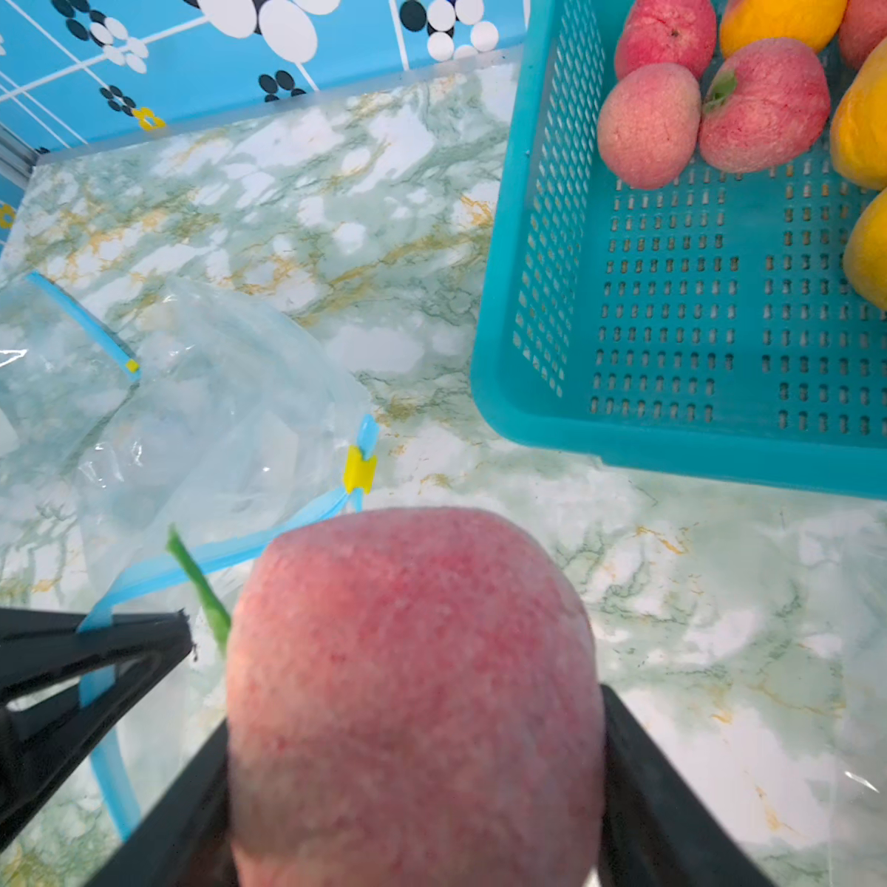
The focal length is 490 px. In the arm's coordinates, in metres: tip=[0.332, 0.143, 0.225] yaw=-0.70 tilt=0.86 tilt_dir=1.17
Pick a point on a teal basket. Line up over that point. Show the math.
Teal basket: pixel (668, 460)
Going straight down, the gripper lands at: (410, 716)
Error right in the picture: about 0.071 m
Error up in the picture: about 0.073 m
Picture right, in the arm's axes = (cos(yaw), sin(yaw)) = (cos(-0.70), sin(-0.70)) = (0.765, -0.644)
Picture up, in the arm's axes = (-sin(yaw), cos(yaw)) = (0.644, 0.765)
Move = error right * picture right + error up * picture up = 0.071 * (0.765, -0.644) + 0.073 * (0.644, 0.765) = (0.101, 0.010) m
New position = tip + move = (0.332, 0.143) + (0.101, 0.010) = (0.433, 0.153) m
Length of the move = sqrt(0.101^2 + 0.010^2) = 0.101 m
Lined up already (within 0.02 m)? 0.101 >= 0.02, so no
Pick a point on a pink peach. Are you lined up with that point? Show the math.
Pink peach: pixel (413, 675)
Going straight down, the gripper lands at: (410, 716)
Error right in the picture: about 0.011 m
Error up in the picture: about 0.010 m
Picture right, in the arm's axes = (cos(yaw), sin(yaw)) = (cos(-0.70), sin(-0.70)) = (0.765, -0.644)
Picture up, in the arm's axes = (-sin(yaw), cos(yaw)) = (0.644, 0.765)
Move = error right * picture right + error up * picture up = 0.011 * (0.765, -0.644) + 0.010 * (0.644, 0.765) = (0.015, 0.001) m
New position = tip + move = (0.332, 0.143) + (0.015, 0.001) = (0.347, 0.144) m
Length of the move = sqrt(0.015^2 + 0.001^2) = 0.015 m
Lined up (within 0.02 m)? 0.015 < 0.02, so yes
